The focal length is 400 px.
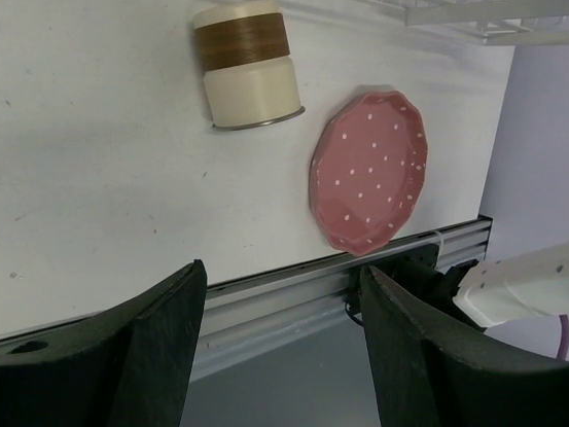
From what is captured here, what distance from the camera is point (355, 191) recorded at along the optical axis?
0.477 meters

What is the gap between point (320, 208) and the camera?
44.4 cm

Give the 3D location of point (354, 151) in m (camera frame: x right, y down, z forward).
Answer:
(0.080, -0.070, 0.457)

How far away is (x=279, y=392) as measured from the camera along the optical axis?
0.500 meters

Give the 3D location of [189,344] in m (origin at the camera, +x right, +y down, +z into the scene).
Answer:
(-0.031, 0.043, 0.131)

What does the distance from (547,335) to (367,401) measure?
1.151 feet

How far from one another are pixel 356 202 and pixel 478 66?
0.986 ft

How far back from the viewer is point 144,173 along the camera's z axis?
32.8 cm

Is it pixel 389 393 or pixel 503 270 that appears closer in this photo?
pixel 389 393

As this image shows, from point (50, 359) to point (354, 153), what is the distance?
0.421 metres

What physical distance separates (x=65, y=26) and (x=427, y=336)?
296 mm

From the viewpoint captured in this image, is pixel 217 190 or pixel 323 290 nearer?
pixel 217 190

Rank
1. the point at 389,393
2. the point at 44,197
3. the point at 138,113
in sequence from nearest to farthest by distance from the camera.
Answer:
the point at 389,393
the point at 44,197
the point at 138,113

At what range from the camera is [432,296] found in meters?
0.489

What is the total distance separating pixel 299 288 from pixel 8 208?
299 mm

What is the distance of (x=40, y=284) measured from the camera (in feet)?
0.991

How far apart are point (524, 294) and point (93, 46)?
412mm

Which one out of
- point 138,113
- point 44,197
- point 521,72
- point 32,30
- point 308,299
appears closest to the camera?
point 32,30

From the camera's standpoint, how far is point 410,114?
0.487 m

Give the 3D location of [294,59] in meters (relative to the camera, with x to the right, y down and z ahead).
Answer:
(0.010, -0.146, 0.385)

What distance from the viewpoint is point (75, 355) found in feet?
0.224

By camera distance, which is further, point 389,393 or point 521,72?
point 521,72

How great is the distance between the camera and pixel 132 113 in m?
0.310
